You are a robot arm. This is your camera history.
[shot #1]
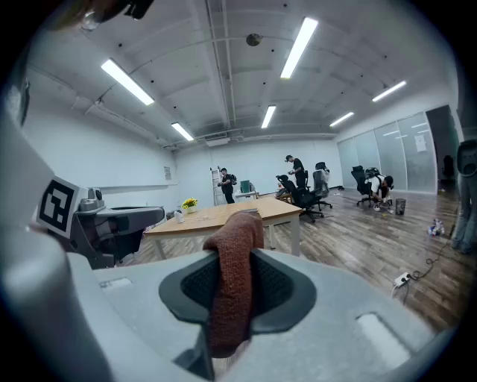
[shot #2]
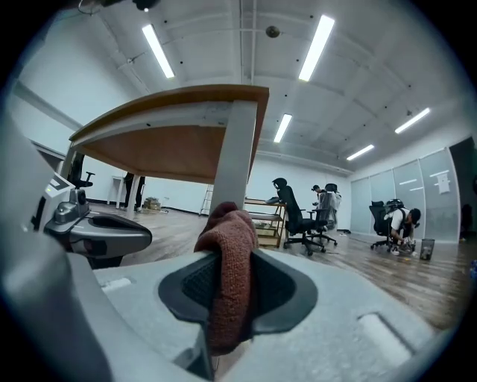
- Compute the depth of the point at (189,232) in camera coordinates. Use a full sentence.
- Along the camera's viewing axis, the point at (189,232) is 1.69 meters out.
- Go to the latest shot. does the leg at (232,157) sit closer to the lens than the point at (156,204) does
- Yep.
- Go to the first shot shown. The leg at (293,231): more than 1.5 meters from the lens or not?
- Nope.
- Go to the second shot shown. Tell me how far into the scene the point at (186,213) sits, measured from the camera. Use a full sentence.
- The camera is separated from the point at (186,213) by 4.14 meters.
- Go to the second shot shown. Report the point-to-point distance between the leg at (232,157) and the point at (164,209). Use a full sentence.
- The real-world distance between the leg at (232,157) and the point at (164,209) is approximately 4.65 meters.
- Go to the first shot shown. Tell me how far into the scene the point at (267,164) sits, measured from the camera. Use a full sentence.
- The camera is separated from the point at (267,164) by 4.70 meters.
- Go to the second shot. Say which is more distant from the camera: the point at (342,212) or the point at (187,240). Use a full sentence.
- Of the pair the point at (342,212) and the point at (187,240), the one farther out is the point at (342,212).
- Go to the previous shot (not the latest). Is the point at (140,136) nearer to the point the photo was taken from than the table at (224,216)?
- Nope.
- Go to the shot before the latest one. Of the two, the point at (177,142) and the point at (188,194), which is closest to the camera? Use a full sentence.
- Looking at the point at (177,142) and the point at (188,194), what sits nearer the lens is the point at (177,142).
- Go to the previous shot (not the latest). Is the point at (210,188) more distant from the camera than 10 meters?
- Nope.
